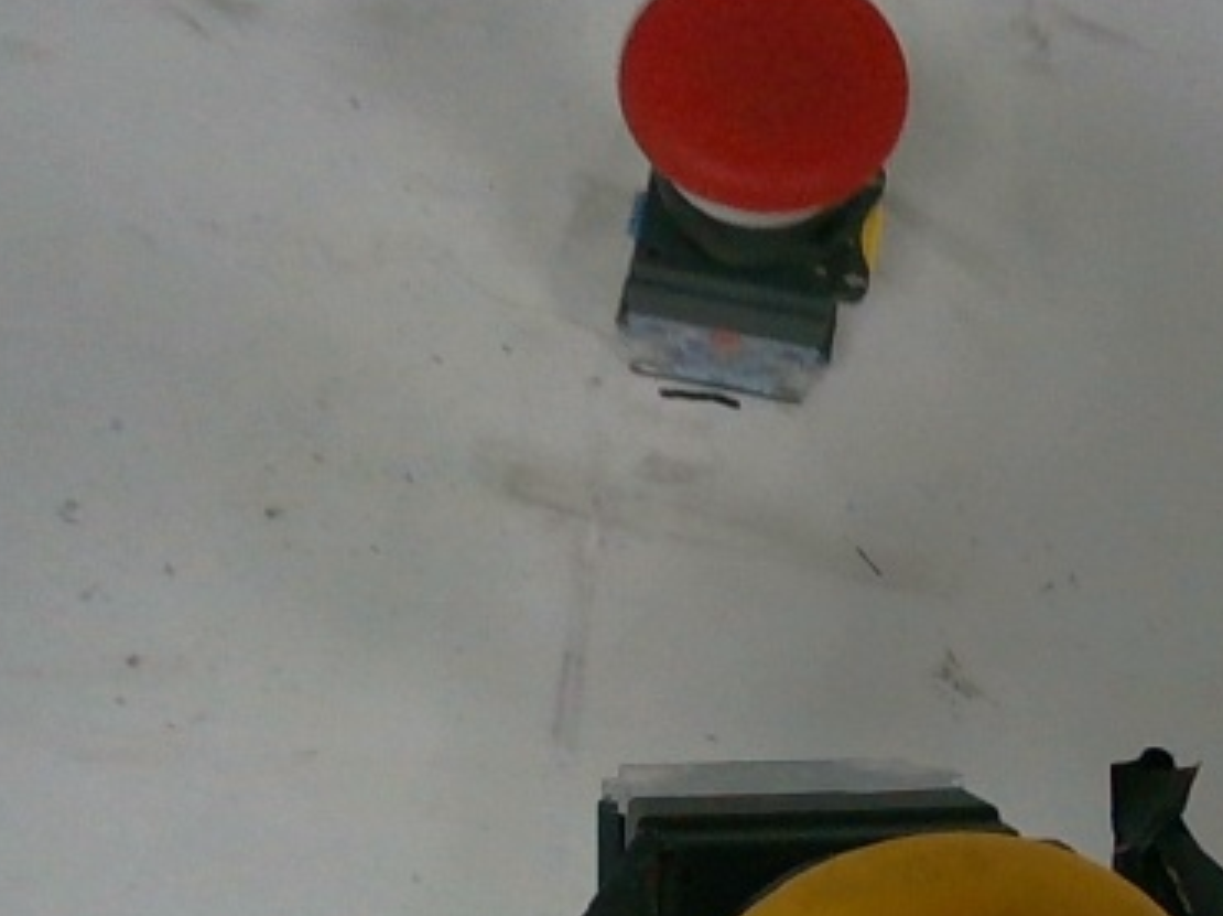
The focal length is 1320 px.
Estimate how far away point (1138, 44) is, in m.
0.269
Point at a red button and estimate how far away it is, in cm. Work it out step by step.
Position in the image: (765, 74)
Edge pixels: (619, 82), (907, 82)
Size in the image = 907 - 619 = 288 px
Real size ≈ 3.9 cm
Depth = focal length × real size / size in the image = 1320 × 3.9 / 288 = 17.9 cm
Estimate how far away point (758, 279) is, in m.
0.205
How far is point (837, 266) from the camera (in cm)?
20.5
